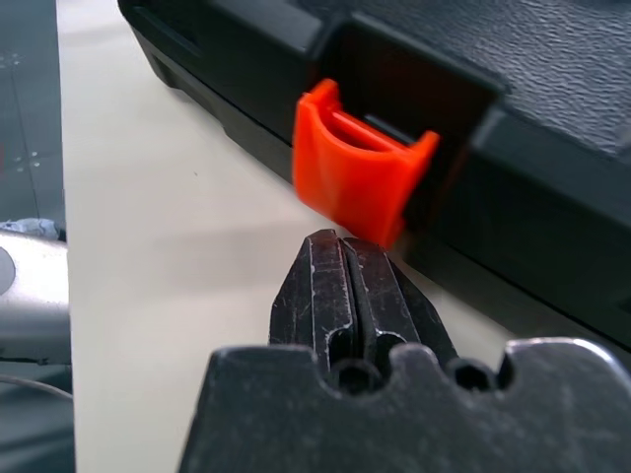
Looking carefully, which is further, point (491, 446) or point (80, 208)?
point (80, 208)

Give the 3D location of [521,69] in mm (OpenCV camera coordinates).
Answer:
(40, -32, 74)

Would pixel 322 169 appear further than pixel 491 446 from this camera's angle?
Yes

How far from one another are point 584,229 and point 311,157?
54 millimetres

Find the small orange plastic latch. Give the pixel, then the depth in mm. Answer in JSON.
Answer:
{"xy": [361, 168], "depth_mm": 77}

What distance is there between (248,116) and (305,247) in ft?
0.168

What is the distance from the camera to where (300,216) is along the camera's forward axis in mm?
132

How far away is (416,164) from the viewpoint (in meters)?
0.076

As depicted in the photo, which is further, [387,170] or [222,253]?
[222,253]

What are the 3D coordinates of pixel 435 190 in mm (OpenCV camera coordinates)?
(28, -10, 86)

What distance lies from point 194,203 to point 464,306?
3.74 inches

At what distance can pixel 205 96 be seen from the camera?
0.427 feet

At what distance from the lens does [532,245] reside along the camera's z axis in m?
0.078

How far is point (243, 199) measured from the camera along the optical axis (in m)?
0.137

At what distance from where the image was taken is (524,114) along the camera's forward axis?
69 mm

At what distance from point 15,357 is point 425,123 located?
327 millimetres

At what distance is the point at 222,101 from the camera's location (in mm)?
122

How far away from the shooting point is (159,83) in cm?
15.7
